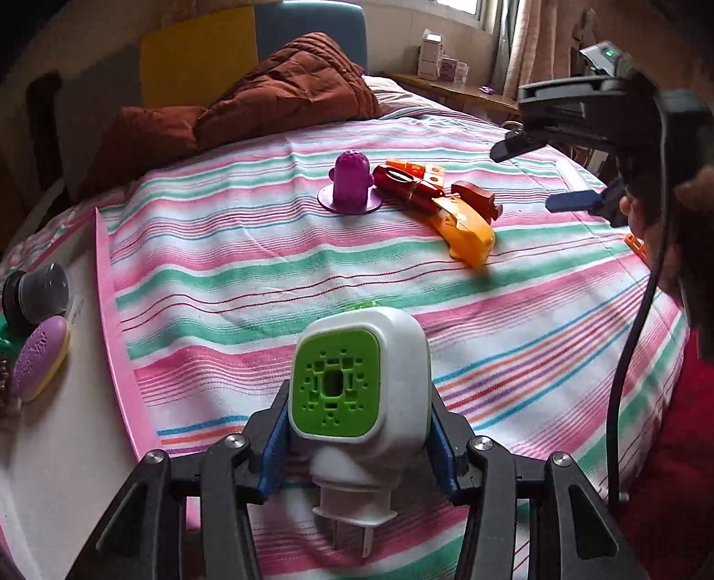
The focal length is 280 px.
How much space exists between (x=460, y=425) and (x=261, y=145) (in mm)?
379

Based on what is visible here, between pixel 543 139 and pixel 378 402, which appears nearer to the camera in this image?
pixel 378 402

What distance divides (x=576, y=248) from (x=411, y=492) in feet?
0.93

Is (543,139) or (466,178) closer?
(543,139)

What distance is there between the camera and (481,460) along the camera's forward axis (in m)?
0.07

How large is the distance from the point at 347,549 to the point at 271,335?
0.11m

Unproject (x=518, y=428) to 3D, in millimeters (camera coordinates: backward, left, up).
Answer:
(-111, -81, -67)

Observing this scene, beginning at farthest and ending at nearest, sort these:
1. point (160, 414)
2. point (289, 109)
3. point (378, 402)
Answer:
point (289, 109), point (160, 414), point (378, 402)

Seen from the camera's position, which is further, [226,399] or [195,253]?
[195,253]

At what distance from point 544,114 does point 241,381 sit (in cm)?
22.5

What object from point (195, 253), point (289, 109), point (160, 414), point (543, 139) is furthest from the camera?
point (289, 109)

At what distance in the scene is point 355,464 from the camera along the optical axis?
0.08 metres

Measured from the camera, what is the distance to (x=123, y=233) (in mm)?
203

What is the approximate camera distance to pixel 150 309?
0.459ft

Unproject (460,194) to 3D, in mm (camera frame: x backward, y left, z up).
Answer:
(-221, -88, 83)

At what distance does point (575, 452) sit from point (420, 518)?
0.10 meters

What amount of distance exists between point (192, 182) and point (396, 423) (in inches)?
12.29

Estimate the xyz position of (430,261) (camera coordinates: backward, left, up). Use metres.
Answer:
(-0.187, -0.050, 0.019)

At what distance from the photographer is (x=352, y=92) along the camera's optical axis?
1.294 feet

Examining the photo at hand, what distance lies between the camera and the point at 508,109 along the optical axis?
0.80 meters

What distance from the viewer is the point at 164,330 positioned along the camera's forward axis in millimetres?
129

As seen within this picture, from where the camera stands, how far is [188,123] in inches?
11.54

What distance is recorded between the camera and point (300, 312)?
0.503 ft
